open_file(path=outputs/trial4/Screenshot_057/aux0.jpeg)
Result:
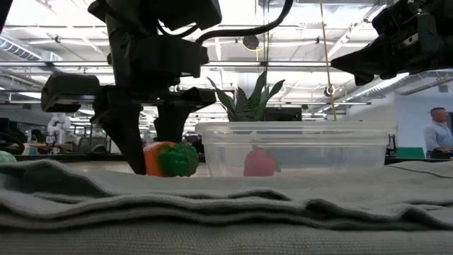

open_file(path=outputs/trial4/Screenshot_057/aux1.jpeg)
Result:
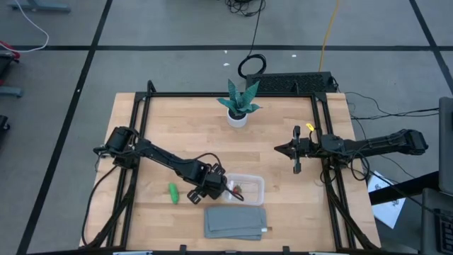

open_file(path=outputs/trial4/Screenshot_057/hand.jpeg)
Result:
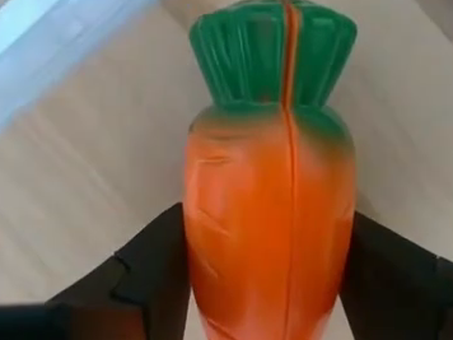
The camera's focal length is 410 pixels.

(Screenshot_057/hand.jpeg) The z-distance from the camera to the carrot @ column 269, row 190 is eighty-two millimetres.
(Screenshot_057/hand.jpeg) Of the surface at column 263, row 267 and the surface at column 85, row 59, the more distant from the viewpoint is the surface at column 85, row 59.
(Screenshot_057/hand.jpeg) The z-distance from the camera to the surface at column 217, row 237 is eighty-six millimetres.
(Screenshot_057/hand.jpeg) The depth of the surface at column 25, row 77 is one hundred twenty-two millimetres.
